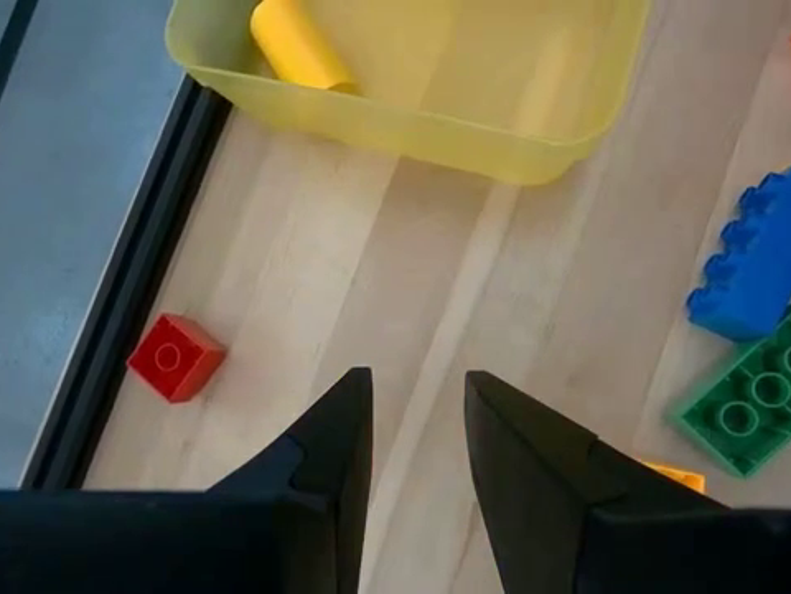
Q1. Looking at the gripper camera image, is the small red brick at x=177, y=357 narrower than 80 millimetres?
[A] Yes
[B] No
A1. [A] Yes

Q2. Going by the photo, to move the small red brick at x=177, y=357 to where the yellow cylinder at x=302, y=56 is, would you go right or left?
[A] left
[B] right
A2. [B] right

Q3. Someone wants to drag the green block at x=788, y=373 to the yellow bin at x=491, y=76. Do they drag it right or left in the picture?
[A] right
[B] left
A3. [B] left

